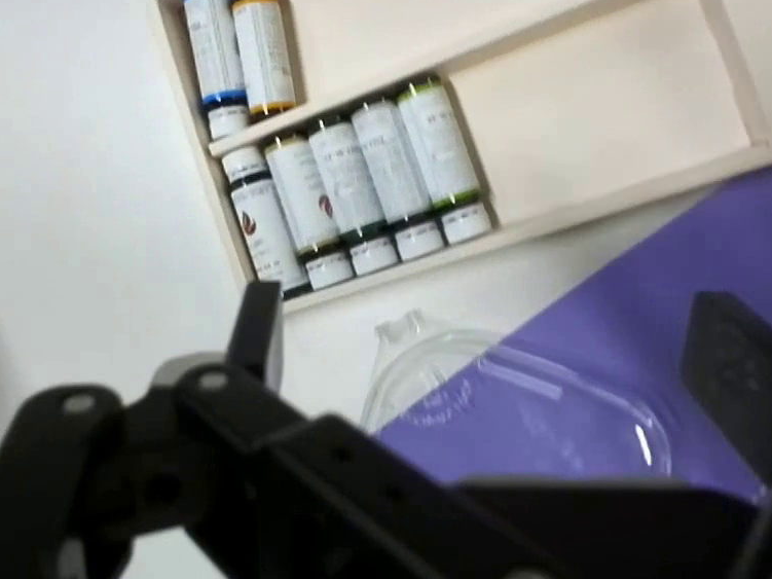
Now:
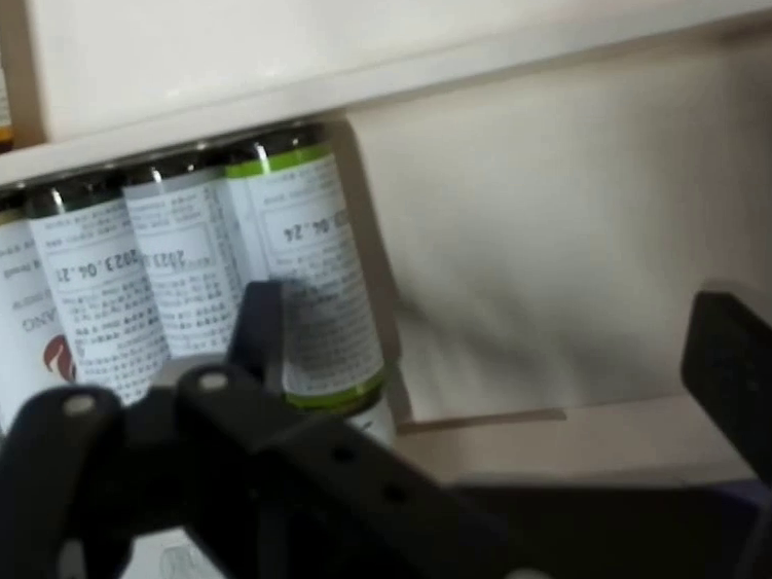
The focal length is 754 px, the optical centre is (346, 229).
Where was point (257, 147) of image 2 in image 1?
[409, 84]
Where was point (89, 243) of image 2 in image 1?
[337, 141]
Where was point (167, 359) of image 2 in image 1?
[375, 196]
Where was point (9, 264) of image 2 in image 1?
[302, 159]
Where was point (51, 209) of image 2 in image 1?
[319, 129]
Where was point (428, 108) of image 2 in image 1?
[485, 66]
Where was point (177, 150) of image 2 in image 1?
[375, 94]
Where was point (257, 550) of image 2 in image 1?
on the gripper
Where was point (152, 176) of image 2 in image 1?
[363, 105]
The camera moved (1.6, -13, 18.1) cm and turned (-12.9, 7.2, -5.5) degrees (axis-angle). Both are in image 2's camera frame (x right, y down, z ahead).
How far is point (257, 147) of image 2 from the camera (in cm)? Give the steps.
Match in image 1: (409, 84)
Lens distortion: small
Corrected for the turn = (409, 84) rotated by (12.9, -7.2, 5.5) degrees = (338, -100)
Disparity in y = -100 - 147 = -247 px
Pixels from centre = -100 - 229 = -329 px
Depth = (focal length * move down - pixels from centre * move ahead) / disparity = (754 * (-13) - (-329) * 18.1) / (-247) = (-9802 - (-5954.9)) / (-247) = -3847.1 / (-247) = 15.6 cm
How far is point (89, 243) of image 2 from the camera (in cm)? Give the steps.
Match in image 1: (337, 141)
Lens distortion: small
Corrected for the turn = (337, 141) rotated by (12.9, -7.2, 5.5) degrees = (256, -46)
Disparity in y = -46 - 243 = -289 px
Pixels from centre = -46 - 229 = -275 px
Depth = (focal length * move down - pixels from centre * move ahead) / disparity = (754 * (-13) - (-275) * 18.1) / (-289) = (-9802 - (-4977.5)) / (-289) = -4824.5 / (-289) = 16.7 cm
